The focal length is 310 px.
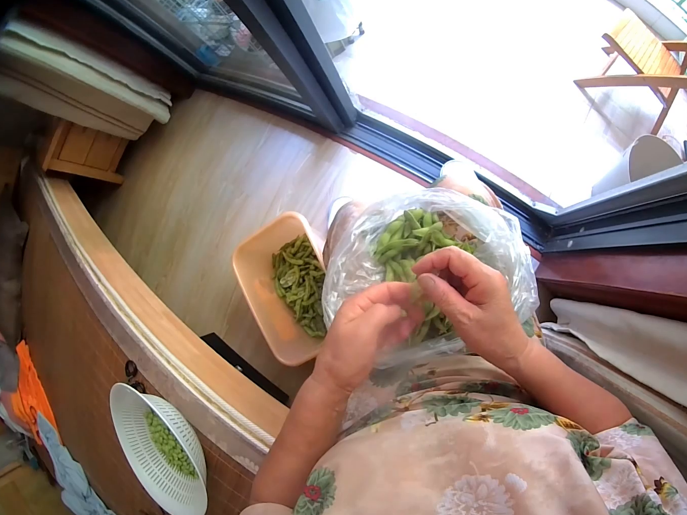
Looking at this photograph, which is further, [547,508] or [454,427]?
[454,427]

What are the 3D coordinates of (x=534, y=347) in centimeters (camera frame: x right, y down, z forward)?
(17.7, 8.3, 24.1)

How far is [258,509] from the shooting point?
24.7 centimetres

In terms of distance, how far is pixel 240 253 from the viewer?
75.1 centimetres

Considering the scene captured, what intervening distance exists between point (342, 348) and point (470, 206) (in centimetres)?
21.8

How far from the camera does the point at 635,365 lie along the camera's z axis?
0.912ft

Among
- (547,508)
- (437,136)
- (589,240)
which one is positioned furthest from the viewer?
(437,136)

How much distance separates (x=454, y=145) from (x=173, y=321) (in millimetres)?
882

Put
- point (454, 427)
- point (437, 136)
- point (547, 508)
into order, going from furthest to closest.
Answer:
point (437, 136), point (454, 427), point (547, 508)

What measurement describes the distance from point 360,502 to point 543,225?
87.1 centimetres

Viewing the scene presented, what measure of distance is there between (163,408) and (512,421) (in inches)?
19.52

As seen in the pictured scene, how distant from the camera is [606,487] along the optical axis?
12.0 cm

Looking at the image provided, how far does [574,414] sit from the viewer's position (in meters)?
0.224

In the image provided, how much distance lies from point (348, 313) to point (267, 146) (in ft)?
2.860

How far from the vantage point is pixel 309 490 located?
20.5 centimetres

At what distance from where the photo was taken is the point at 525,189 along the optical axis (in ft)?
2.445

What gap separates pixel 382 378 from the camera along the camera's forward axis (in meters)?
0.368

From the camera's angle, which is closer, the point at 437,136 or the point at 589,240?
the point at 589,240

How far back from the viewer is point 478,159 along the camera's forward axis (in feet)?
2.615

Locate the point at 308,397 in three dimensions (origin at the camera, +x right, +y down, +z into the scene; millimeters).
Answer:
(-38, 136, 282)

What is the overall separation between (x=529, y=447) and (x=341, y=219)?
371 mm

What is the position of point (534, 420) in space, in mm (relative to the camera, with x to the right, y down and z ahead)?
(155, 135, 194)
